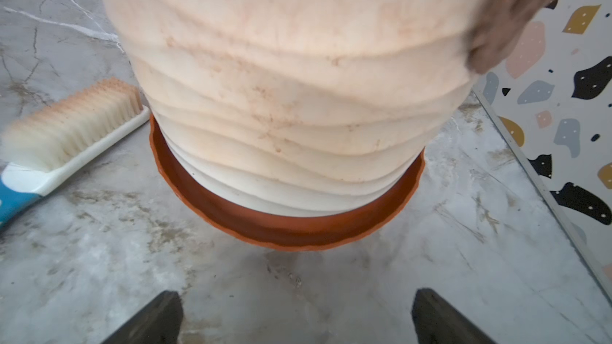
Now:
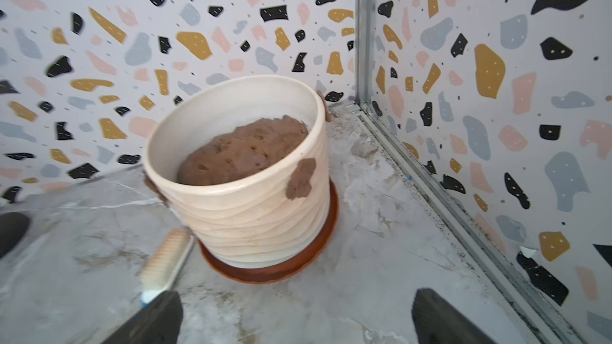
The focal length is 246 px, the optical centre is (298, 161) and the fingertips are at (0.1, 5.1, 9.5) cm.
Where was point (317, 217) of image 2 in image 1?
[408, 162]
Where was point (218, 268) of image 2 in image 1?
[170, 178]
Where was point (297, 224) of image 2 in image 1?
[392, 147]
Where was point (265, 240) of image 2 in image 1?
[303, 152]
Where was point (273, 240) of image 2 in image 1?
[319, 162]
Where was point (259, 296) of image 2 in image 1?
[234, 261]
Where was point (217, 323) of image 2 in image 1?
[135, 280]
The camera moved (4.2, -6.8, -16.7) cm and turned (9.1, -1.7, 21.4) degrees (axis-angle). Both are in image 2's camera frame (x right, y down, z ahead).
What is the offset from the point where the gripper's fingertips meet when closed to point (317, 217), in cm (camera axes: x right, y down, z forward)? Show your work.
In image 1: (408, 162)
Lens distortion: small
Without the rotation = (408, 162) rotated by (-9.1, 1.7, -21.4) degrees = (417, 158)
Shift in x = 417 - 317 = 100 px
Pixels from centre = 417 - 298 = 119 px
Depth = (focal length × move right - pixels from centre × move ahead) / shift = (246 × 4.2 - 119 × (-16.7)) / 100 = (1033.2 - (-1987.3)) / 100 = 3020.5 / 100 = 30.2 cm
Right of the camera ≈ 2.3 cm
Down from the camera ≈ 6.4 cm
From the fingertips = (right, down, depth) - fingertips = (2.3, 6.4, 30.2) - (0.1, 5.1, 9.5) = (2.2, 1.3, 20.7) cm
Between the fingers? no
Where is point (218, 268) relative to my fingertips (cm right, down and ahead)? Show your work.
In image 1: (170, 178)
Lens distortion: small
Without the rotation = (170, 178) rotated by (-9.1, 1.7, -21.4) degrees = (197, 263)
Shift in x = 197 - 218 = -21 px
Pixels from centre = 197 - 298 = -101 px
Depth = (focal length × move right - pixels from centre × move ahead) / shift = (246 × 4.2 - (-101) × (-16.7)) / (-21) = (1033.2 - 1686.7) / (-21) = -653.5 / (-21) = 31.1 cm
Right of the camera ≈ -10.1 cm
Down from the camera ≈ 12.7 cm
From the fingertips = (right, down, depth) - fingertips = (-10.1, 12.7, 31.1) - (0.1, 5.1, 9.5) = (-10.2, 7.6, 21.6) cm
Between the fingers? no
